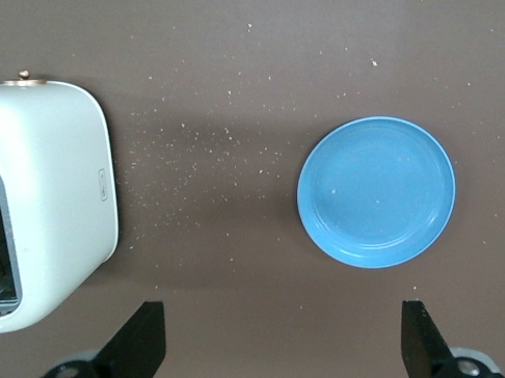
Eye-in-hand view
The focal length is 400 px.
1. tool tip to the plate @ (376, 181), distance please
approx. 36.6 cm
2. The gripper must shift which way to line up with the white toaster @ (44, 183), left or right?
left
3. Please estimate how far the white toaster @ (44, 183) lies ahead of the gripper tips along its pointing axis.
approx. 19.3 cm
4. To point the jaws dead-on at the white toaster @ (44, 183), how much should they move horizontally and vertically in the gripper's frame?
left 22.6 cm / up 2.2 cm
